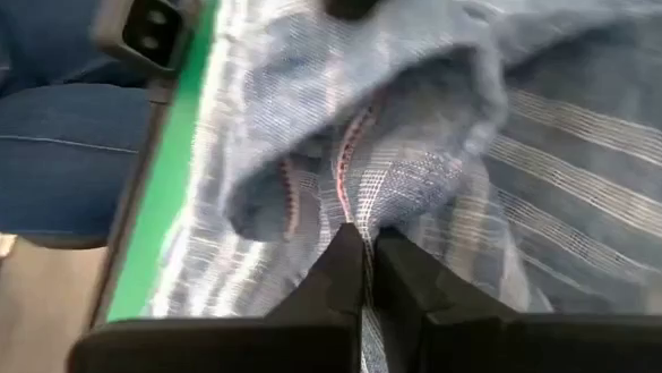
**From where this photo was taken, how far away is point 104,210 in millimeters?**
446

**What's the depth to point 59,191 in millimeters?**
428

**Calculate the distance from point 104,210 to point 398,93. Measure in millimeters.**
458

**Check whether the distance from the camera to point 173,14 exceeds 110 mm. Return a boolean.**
true

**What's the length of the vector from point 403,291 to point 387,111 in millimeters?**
55

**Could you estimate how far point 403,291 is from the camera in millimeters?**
68

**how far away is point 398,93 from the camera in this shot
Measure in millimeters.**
105

